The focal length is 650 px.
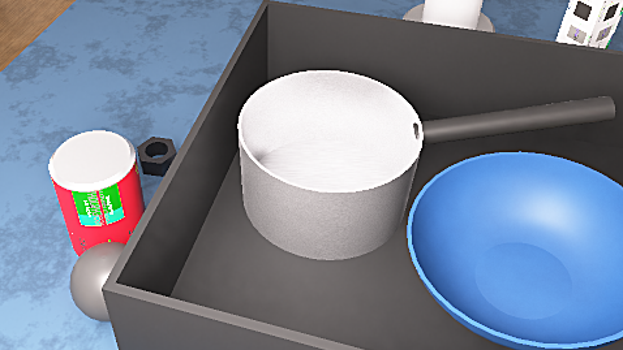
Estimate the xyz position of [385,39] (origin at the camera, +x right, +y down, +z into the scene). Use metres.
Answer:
(0.080, -0.149, 0.709)

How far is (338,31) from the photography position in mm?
715

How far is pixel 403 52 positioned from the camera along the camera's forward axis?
0.72 m

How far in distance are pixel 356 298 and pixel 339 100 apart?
0.21 meters

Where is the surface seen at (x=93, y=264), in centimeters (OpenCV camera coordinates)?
(-17.8, 7.3, 51.8)

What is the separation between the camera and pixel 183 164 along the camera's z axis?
53.4 centimetres

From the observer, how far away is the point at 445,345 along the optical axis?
56.2cm

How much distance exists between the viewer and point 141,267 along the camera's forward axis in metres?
0.49

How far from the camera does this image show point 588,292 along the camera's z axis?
1.689 feet

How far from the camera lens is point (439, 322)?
57.7 cm

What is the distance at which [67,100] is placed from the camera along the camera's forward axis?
758 mm
